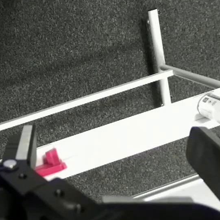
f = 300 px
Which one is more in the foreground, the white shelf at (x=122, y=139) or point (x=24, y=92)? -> white shelf at (x=122, y=139)
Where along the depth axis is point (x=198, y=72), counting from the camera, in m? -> 1.719
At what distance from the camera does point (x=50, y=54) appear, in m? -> 1.423
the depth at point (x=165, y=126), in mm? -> 868
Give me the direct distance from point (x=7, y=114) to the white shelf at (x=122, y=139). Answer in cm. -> 83.6
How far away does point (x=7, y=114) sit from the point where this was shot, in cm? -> 145.4
